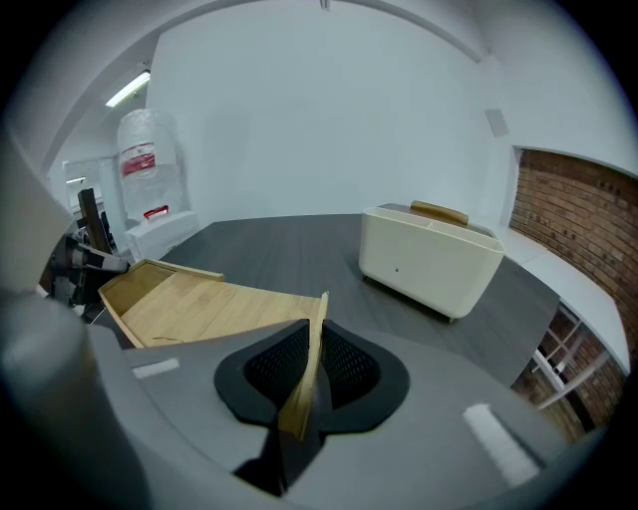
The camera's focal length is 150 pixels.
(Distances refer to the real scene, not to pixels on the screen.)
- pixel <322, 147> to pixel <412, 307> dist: 69 cm
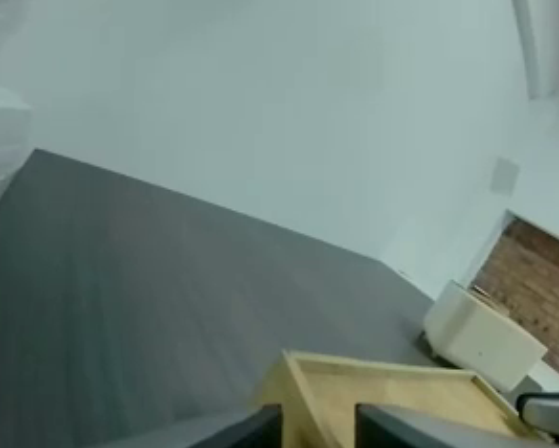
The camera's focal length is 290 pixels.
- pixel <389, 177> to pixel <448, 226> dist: 72 cm
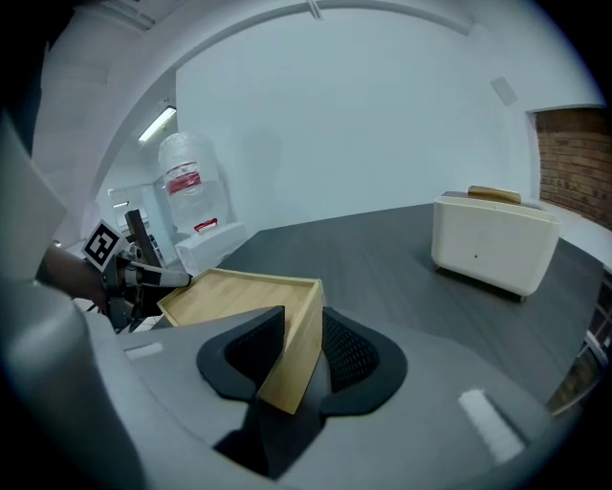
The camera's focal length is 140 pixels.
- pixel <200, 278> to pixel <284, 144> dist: 66 cm
